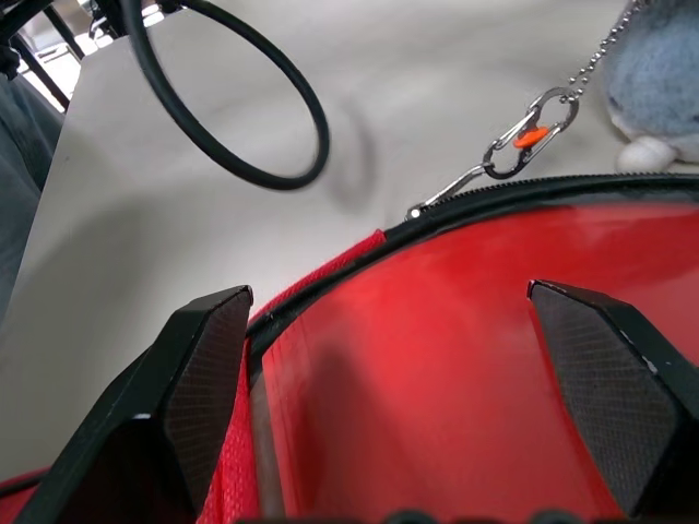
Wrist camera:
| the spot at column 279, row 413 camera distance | 11.1 cm |
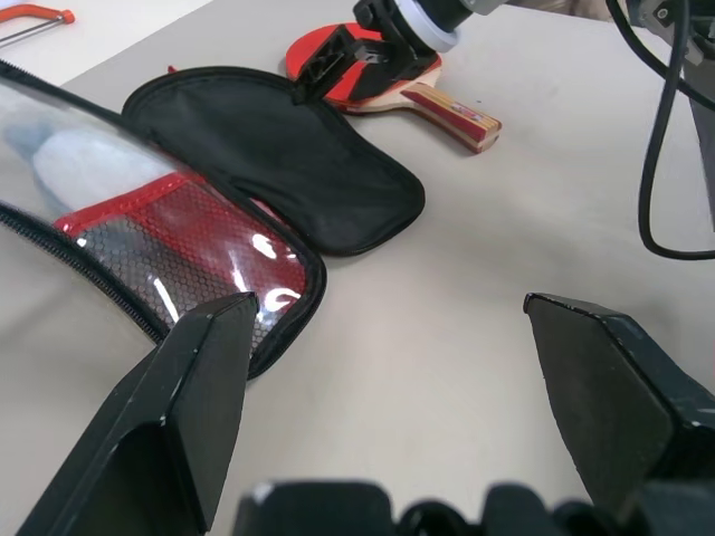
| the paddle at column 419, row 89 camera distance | 40.4 cm |
